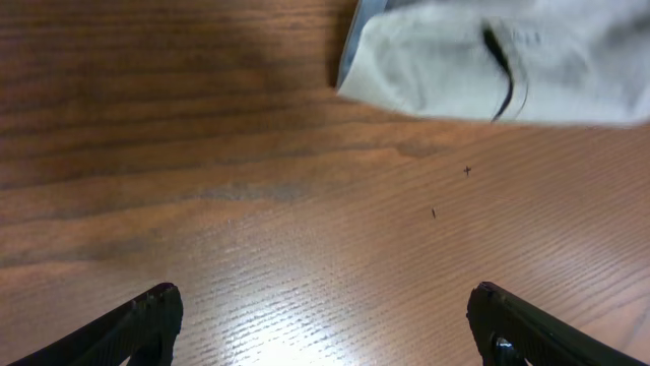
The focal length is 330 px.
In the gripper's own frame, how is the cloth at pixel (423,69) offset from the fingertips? 2.3 inches to the right / 1.8 inches up / 5.5 inches forward
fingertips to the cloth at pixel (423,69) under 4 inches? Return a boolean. false
